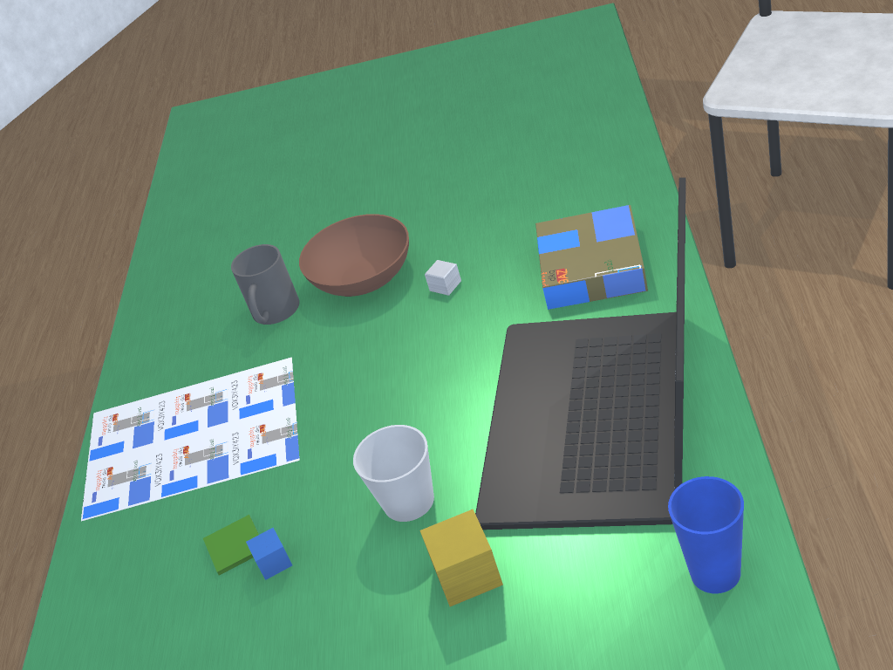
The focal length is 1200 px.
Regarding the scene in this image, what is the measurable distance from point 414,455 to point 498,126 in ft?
2.62

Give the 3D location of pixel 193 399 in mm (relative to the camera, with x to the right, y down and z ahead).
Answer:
(-358, 90, 1696)

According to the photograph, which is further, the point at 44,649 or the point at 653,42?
the point at 653,42

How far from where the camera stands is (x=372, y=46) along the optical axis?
13.849 ft

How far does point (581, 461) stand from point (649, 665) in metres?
0.28

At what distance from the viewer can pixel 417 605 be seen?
1.34 meters

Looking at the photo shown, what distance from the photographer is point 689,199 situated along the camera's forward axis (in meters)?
3.14

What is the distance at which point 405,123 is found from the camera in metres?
2.13

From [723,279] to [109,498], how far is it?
1733mm

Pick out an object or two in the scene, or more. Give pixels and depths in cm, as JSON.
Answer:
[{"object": "mug", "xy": [265, 283], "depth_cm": 173.7}, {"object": "tile", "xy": [231, 544], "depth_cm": 146.0}]

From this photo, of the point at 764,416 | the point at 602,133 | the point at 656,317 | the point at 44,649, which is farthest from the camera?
the point at 764,416

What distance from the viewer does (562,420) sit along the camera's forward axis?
4.851ft

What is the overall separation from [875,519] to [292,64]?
2744mm

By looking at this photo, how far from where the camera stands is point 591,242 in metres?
1.68

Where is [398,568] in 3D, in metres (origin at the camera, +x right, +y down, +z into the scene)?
(-0.056, 0.268, 1.381)

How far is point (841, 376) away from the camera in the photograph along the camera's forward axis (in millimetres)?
2551

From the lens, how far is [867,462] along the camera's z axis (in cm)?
236.6

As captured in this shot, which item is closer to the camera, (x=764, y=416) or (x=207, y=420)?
(x=207, y=420)
